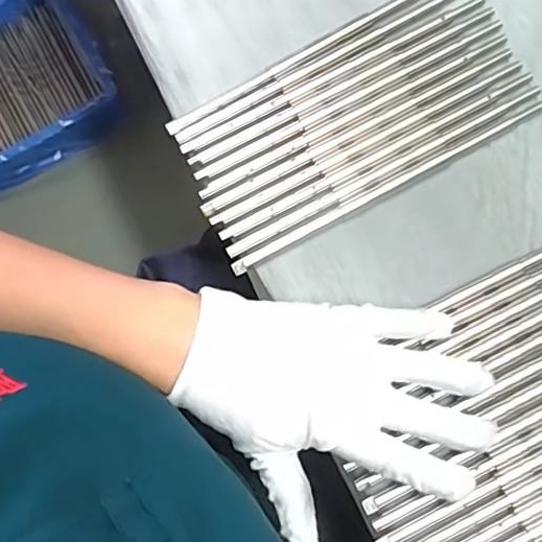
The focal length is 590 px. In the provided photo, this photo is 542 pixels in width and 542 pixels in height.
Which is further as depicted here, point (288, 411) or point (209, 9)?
point (209, 9)

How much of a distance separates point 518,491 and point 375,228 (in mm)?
164

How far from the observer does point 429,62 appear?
0.370 metres

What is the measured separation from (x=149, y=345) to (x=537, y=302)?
0.215 meters

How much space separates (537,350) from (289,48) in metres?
0.235

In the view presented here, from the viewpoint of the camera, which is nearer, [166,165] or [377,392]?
[377,392]

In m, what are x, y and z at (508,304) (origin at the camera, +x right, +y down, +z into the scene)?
(0.134, 0.019, 0.331)

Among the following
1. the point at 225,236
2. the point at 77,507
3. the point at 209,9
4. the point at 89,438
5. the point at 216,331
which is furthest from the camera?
the point at 209,9

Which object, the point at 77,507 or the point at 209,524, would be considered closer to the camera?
the point at 77,507

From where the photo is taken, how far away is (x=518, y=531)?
0.302m

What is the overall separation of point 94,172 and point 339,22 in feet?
2.970

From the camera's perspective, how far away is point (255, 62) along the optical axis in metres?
0.375

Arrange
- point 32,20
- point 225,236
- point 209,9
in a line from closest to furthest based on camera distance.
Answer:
point 225,236, point 209,9, point 32,20

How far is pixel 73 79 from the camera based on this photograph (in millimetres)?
1138

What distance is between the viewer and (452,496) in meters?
0.293

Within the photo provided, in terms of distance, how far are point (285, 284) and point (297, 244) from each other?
25 mm

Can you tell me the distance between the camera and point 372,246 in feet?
1.144

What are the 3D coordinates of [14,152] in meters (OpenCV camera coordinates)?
(-0.468, -0.213, 1.079)

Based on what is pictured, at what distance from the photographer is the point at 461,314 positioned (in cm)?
33.1

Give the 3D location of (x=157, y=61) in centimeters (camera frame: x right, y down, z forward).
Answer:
(-7.4, -13.5, 38.6)

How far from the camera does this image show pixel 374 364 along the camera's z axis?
31.5 centimetres

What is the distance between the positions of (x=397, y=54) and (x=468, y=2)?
0.059 metres

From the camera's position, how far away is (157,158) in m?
1.201
